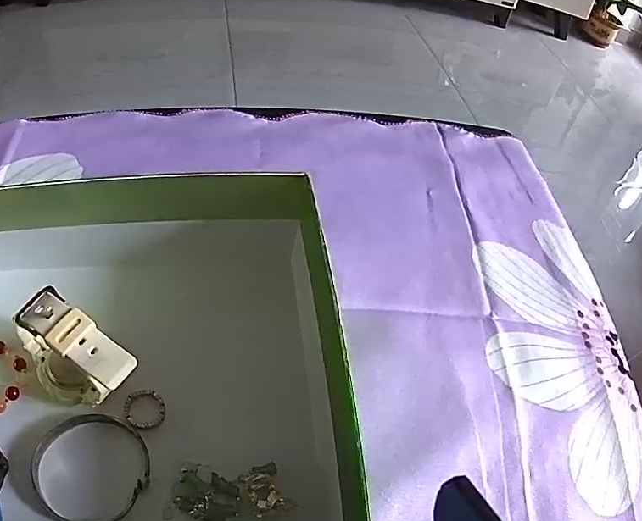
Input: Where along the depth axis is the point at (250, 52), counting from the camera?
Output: Approx. 133.6 cm
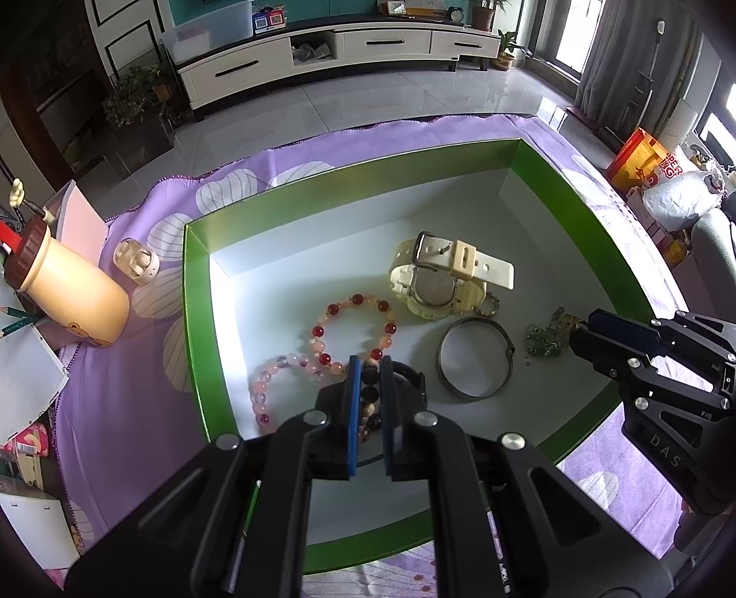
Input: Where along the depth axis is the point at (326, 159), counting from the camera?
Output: Approx. 28.4 cm
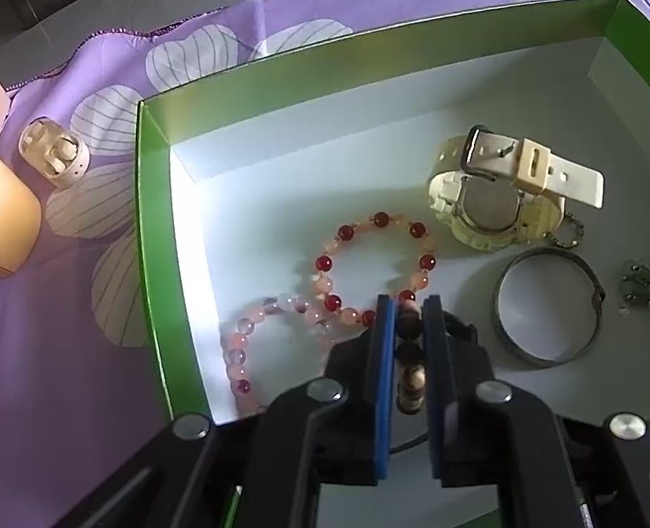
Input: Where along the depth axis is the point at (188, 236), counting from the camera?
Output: Approx. 20.5 cm
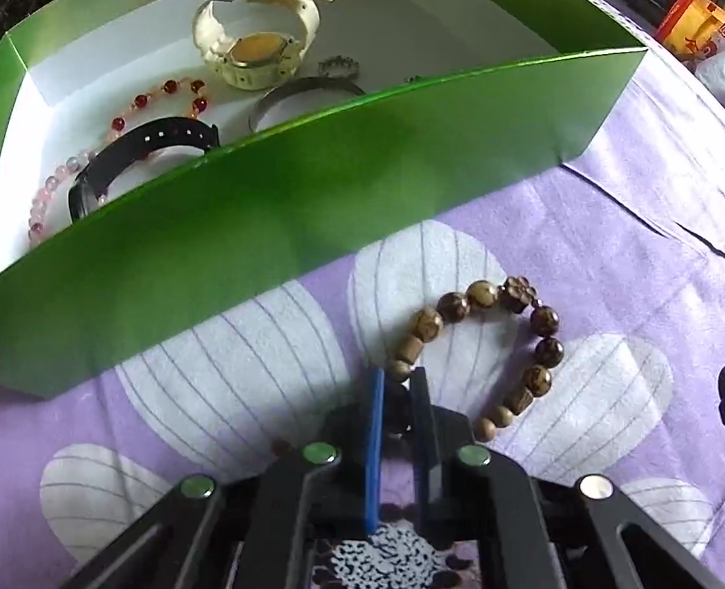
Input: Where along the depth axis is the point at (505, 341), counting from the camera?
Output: Approx. 13.7 cm
